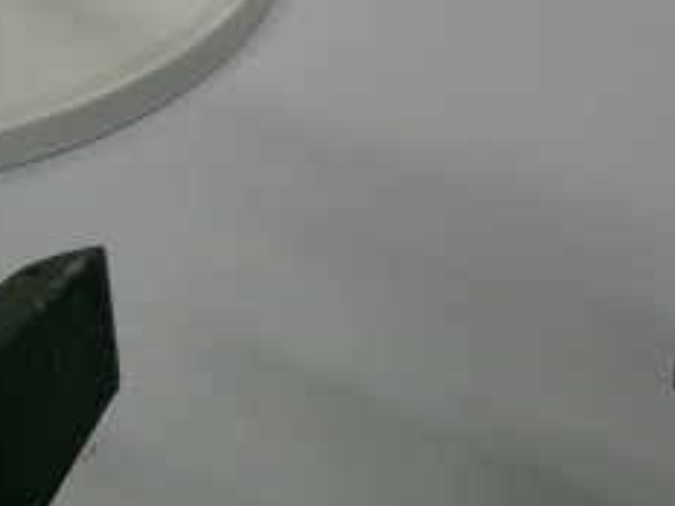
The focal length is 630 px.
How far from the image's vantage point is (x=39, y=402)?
0.234ft

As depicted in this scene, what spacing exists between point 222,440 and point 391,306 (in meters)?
0.05

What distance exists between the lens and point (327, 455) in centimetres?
12.3

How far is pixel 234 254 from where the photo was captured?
15.0 centimetres

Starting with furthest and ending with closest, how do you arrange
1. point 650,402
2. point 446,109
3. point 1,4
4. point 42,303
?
point 1,4
point 446,109
point 650,402
point 42,303

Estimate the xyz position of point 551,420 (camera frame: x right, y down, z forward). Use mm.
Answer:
(42, 33, 126)

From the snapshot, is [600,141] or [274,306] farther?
[600,141]

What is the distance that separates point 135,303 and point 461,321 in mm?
73

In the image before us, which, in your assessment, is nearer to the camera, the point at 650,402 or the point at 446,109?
the point at 650,402

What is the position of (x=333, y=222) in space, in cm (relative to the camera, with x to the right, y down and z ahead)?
(-0.1, -0.8, 15.5)

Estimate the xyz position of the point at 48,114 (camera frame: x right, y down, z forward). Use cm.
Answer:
(-7.6, -3.7, 16.5)

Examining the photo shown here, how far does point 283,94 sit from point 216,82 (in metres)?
0.02

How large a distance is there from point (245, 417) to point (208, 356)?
1.6 centimetres

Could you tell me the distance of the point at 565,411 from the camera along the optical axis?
12.7cm

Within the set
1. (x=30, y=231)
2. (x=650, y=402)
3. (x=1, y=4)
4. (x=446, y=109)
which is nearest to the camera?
(x=650, y=402)

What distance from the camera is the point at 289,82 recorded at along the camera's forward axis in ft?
0.61

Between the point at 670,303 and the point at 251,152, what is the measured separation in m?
0.11

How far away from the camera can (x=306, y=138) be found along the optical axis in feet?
0.56

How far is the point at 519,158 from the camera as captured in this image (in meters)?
0.17

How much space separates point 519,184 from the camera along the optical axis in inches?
6.34

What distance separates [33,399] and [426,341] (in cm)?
8.4

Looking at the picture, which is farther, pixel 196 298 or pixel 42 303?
pixel 196 298

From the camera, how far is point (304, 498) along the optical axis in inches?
4.66
